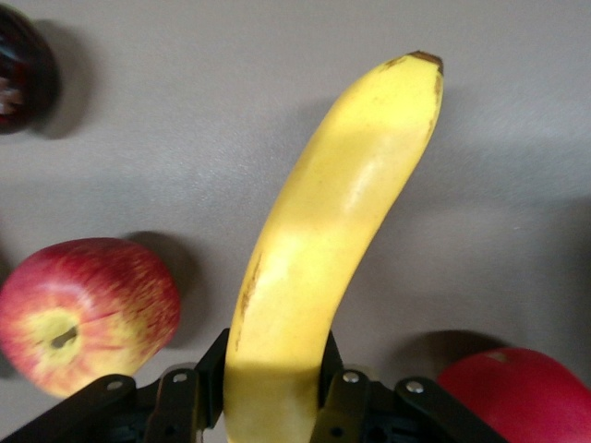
(1) Tell which is farther away: the surface at (258, 136) or the surface at (371, 420).
Solution: surface at (258, 136)
(2) How far does the surface at (173, 111) lie from the point of view of this shot in centimetres? Number only.
Solution: 19.2
(3) How far is the surface at (236, 95) beyond the surface at (129, 305) as seen from the camera in centimetres? Number only.
Solution: 3.5
(4) The surface at (386, 20) — depth in centimetres? Number only.
Solution: 17.3
(5) Checking: how far is the surface at (52, 308) from my camera right now in centimetres? Number only.
Solution: 14.7
(6) How distant is the surface at (386, 20) from the surface at (258, 136) in centimetres? Number only.
Solution: 8.4
